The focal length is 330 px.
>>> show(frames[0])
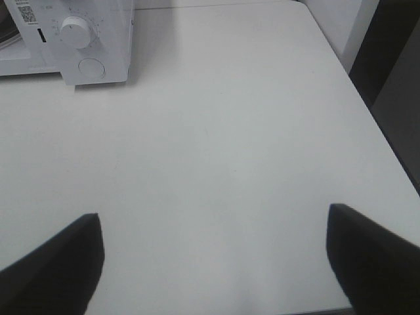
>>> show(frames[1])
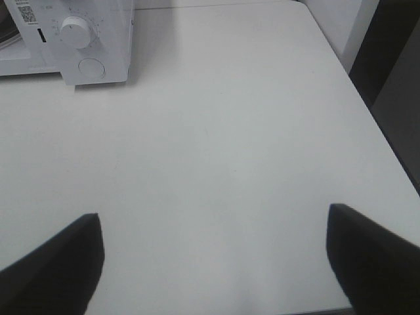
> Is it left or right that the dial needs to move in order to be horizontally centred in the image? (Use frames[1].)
right
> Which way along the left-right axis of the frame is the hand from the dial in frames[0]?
right
